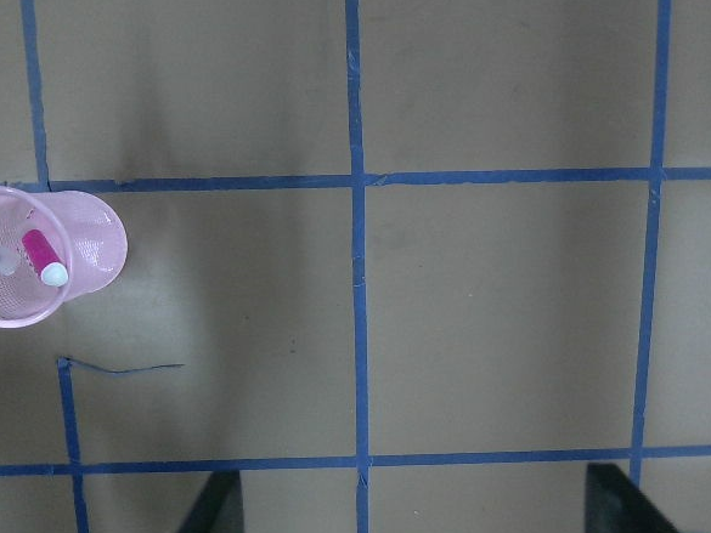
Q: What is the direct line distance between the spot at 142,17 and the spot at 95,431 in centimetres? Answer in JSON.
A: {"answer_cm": 33.8}
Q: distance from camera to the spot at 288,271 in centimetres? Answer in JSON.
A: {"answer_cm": 46.2}
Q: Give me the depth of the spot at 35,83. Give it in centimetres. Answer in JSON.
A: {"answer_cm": 44.0}
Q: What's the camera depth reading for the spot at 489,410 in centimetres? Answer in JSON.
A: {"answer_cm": 47.9}
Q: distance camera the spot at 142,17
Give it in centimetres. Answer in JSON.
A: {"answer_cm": 43.3}
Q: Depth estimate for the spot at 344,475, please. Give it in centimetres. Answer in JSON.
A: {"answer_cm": 48.9}
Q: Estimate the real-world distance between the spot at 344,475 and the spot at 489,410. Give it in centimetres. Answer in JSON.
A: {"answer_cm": 13.7}
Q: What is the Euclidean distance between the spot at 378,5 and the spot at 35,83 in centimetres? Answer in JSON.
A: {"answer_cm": 26.9}
